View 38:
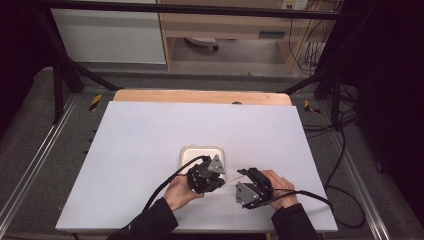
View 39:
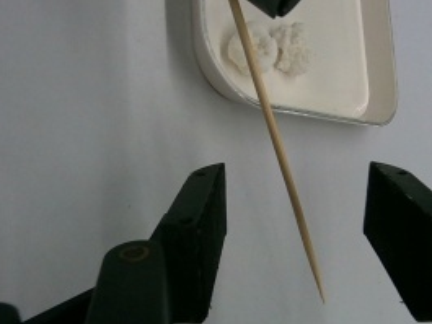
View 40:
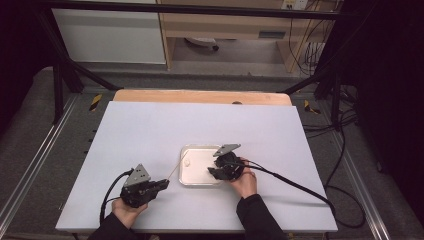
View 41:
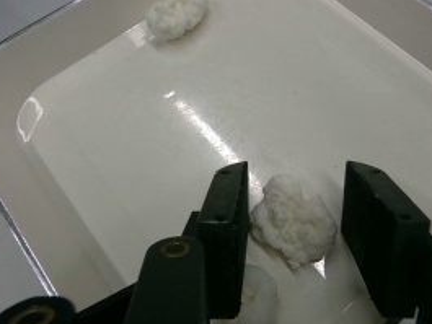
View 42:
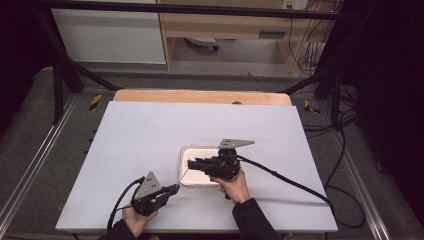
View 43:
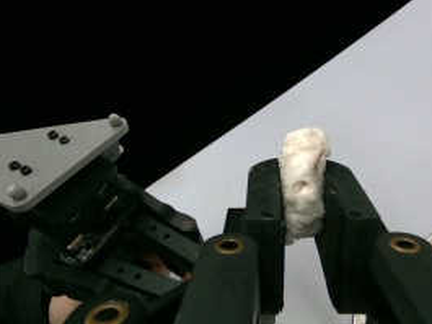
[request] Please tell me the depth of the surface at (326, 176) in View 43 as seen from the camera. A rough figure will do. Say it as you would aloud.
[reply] Four inches.
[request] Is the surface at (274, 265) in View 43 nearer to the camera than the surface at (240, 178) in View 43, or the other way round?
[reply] The surface at (274, 265) in View 43.
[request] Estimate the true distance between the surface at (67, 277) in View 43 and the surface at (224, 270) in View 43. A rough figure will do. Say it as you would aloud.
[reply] Six inches.
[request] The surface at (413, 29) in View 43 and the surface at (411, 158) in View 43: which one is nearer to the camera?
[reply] The surface at (411, 158) in View 43.
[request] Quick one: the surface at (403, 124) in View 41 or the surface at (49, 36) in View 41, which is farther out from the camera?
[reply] The surface at (49, 36) in View 41.
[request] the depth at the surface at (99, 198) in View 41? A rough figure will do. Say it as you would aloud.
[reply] Five inches.
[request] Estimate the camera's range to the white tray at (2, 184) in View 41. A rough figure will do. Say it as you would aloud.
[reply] Five inches.
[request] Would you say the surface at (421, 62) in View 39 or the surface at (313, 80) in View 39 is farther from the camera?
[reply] The surface at (421, 62) in View 39.
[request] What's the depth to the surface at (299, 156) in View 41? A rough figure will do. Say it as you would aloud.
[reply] Five inches.
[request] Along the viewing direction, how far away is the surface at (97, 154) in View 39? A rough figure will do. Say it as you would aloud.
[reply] Five inches.
